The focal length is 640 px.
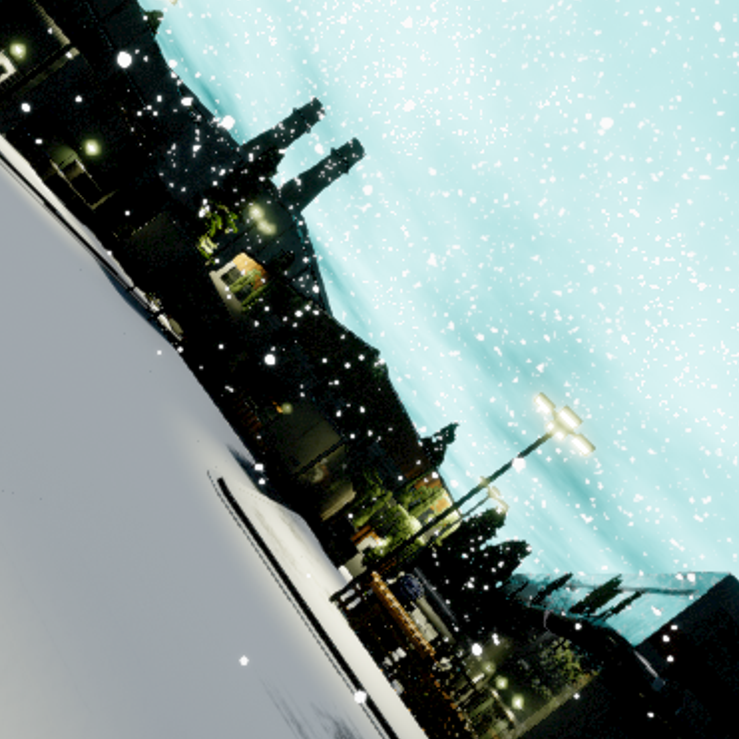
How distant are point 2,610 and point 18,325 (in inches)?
288

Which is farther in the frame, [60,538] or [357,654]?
[357,654]

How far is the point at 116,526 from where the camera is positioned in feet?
27.9

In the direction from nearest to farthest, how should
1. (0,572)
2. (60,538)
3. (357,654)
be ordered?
(0,572) → (60,538) → (357,654)

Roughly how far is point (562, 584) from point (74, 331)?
115 ft

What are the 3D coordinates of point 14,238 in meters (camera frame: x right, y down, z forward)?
(-9.34, -3.45, 15.66)

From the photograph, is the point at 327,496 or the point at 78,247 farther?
the point at 327,496

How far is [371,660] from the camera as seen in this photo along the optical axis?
802 inches

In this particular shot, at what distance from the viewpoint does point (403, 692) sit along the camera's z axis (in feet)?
73.4

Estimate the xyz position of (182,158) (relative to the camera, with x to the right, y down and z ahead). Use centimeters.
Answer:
(-2081, -2298, 6830)

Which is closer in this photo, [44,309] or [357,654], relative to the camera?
[44,309]

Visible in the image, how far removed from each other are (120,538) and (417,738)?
13.7 metres

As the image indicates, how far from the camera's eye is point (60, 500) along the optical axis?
7353 mm

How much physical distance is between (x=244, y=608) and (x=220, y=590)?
91cm

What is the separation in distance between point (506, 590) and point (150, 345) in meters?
44.7

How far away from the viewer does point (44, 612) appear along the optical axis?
5382 millimetres

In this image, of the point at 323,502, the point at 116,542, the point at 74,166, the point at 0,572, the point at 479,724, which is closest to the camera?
the point at 0,572

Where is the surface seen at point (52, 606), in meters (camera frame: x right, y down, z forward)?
(-3.02, 2.26, 5.58)

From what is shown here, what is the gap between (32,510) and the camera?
6.50 metres

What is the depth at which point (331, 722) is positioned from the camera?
1198cm

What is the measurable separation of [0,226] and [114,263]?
20.2 meters

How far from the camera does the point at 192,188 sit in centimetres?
6648

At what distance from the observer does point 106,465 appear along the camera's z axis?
9.94 metres
